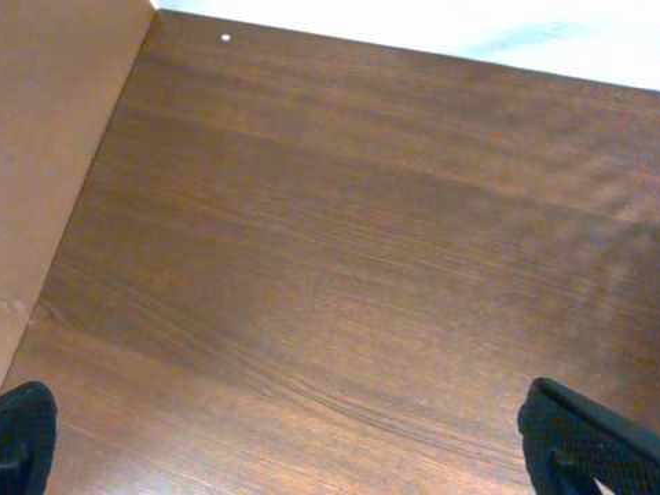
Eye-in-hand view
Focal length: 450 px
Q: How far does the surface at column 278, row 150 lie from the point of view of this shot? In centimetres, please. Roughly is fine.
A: 52 cm
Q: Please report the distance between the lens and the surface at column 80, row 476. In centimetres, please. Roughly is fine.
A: 46 cm
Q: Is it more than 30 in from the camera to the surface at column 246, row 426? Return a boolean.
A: false
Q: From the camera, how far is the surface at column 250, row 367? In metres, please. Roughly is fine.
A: 0.46 m
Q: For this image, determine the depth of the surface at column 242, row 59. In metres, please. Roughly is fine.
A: 0.55 m
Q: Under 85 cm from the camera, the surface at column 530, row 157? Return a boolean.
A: true
